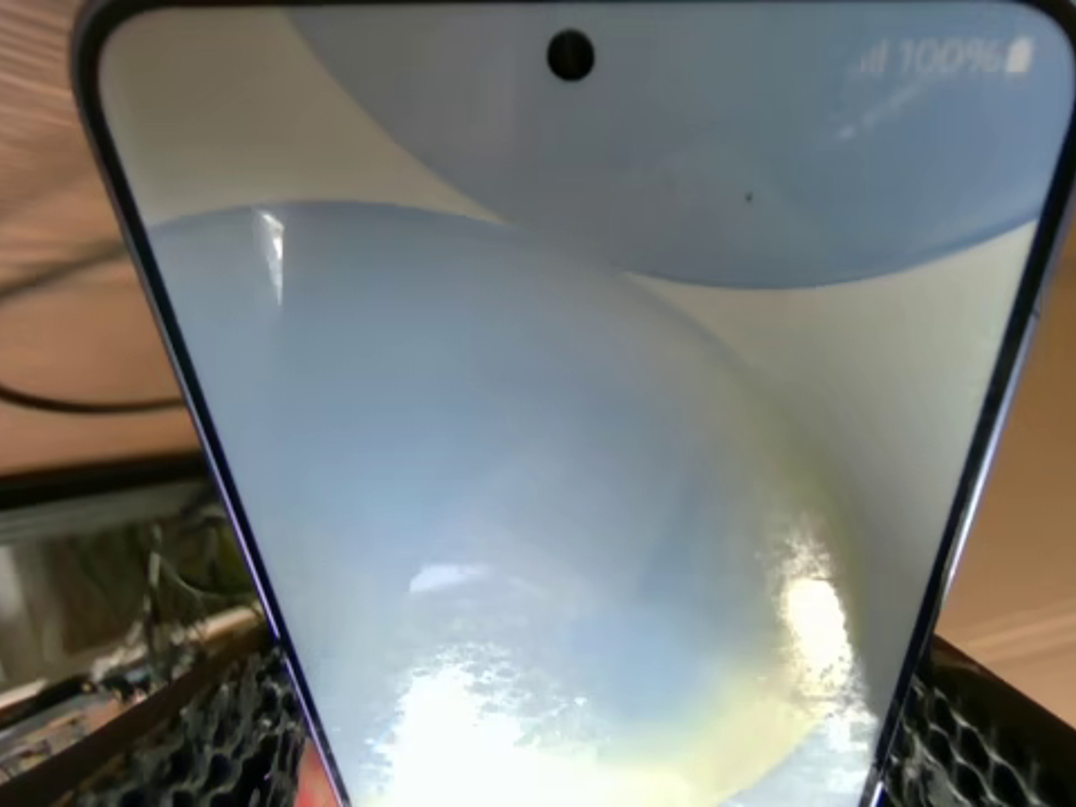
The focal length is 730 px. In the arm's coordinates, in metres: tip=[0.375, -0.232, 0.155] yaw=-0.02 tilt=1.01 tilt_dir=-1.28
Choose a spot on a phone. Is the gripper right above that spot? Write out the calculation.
Phone: at (597, 258)
Going straight down, the gripper lands at: (603, 662)
Offset right in the image ≈ 0.017 m
Offset up in the image ≈ 0.040 m
Image right, in the arm's axes = (cos(yaw), sin(yaw)) = (cos(-0.02), sin(-0.02)) = (1.000, -0.020)
Image up, in the arm's axes = (-sin(yaw), cos(yaw)) = (0.020, 1.000)
Move = offset right × image right + offset up × image up = 0.017 × (1.000, -0.020) + 0.040 × (0.020, 1.000) = (0.018, 0.040) m
Target = tip + move = (0.375, -0.232) + (0.018, 0.040) = (0.393, -0.192) m
Length of the move = √(0.018² + 0.040²) = 0.044 m
Lined up (within 0.02 m)? 0.044 ≥ 0.02, so no
